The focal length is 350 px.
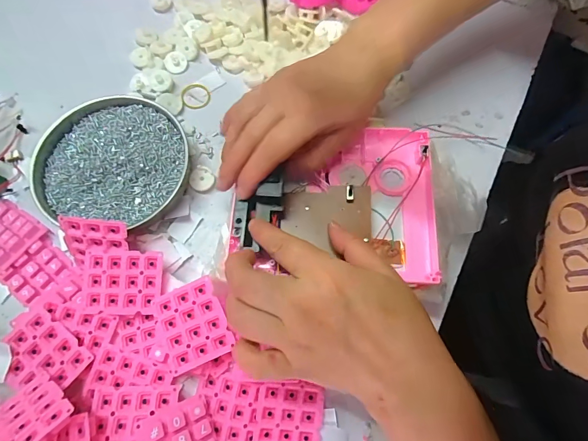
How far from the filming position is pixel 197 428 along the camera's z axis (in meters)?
0.25

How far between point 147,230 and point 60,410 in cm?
14.7

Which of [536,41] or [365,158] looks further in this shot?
[536,41]

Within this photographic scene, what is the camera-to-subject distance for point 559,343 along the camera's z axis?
0.20 metres

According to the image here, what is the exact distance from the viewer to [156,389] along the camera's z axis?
0.839 ft

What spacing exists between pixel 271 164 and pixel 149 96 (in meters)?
0.19

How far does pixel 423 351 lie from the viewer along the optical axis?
0.655 feet

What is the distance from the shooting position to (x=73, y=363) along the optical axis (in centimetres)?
26.1

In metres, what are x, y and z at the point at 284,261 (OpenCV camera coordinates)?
(-0.006, 0.026, 0.223)

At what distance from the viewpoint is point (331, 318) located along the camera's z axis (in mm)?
200

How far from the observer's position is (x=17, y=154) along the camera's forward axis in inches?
13.09

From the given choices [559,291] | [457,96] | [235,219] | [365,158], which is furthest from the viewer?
[457,96]

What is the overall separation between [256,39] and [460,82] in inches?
8.80

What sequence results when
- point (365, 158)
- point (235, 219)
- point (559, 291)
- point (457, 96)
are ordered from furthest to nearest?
point (457, 96) → point (365, 158) → point (235, 219) → point (559, 291)

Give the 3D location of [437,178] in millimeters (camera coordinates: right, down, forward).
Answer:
(121, -35, 294)

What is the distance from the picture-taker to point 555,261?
205mm

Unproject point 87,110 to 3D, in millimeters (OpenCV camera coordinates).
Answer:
(-198, -106, 335)

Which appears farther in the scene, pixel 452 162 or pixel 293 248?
pixel 452 162

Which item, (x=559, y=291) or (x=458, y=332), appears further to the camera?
(x=458, y=332)

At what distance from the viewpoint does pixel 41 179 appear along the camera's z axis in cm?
31.5

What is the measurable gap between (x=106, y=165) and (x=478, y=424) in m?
0.35

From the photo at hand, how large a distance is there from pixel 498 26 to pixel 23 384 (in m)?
0.56

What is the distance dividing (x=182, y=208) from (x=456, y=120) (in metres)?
0.29
